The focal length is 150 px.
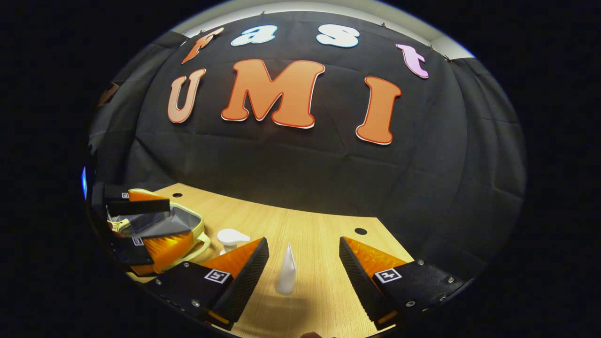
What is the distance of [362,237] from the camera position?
0.48 meters

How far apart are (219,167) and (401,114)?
79.1 centimetres

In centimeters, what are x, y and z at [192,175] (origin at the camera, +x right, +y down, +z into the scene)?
(-54.4, 1.3, 60.7)

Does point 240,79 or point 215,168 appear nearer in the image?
point 240,79

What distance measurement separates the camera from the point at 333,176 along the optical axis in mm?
566

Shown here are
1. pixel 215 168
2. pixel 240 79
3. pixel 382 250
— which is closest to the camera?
pixel 382 250

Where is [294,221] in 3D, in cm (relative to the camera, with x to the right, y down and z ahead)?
(-3.0, 21.3, 56.4)

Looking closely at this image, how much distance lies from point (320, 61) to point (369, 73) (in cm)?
19.3

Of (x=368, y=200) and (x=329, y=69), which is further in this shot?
(x=368, y=200)

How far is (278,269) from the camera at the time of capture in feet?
1.01

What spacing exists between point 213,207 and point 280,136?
0.42 metres

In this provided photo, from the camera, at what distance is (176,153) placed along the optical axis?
0.56 meters

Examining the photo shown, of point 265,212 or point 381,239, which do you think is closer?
point 381,239

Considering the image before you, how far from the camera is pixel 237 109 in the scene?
0.49 m

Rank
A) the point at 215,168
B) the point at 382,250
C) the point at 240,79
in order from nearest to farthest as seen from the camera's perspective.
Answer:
1. the point at 382,250
2. the point at 240,79
3. the point at 215,168

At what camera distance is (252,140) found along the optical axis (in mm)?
531

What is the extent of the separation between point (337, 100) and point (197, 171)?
68.6 cm

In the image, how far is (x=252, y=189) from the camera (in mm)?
618

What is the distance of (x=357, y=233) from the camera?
0.51 m

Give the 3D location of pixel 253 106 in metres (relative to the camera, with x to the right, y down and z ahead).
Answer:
(-0.178, -0.271, 0.482)

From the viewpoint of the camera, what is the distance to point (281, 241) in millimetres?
428

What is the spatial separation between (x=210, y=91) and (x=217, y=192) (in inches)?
20.90

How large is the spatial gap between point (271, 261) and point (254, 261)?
0.990 feet
